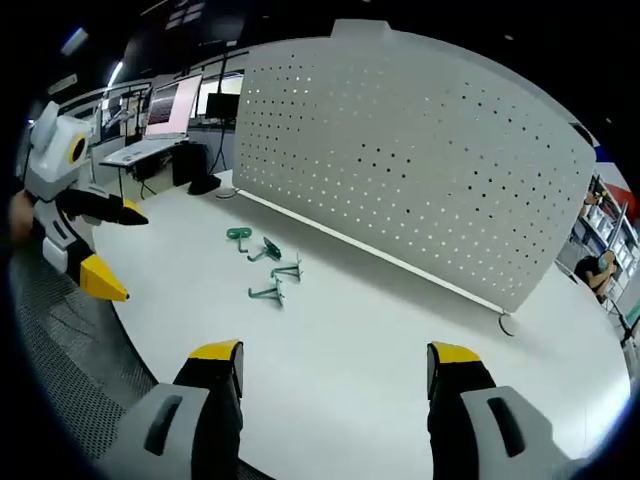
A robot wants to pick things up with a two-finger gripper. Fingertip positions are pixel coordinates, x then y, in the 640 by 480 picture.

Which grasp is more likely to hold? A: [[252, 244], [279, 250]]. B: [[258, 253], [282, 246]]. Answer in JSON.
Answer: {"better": "B", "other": "slips"}

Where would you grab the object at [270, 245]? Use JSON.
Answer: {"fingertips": [[261, 257], [280, 244]]}

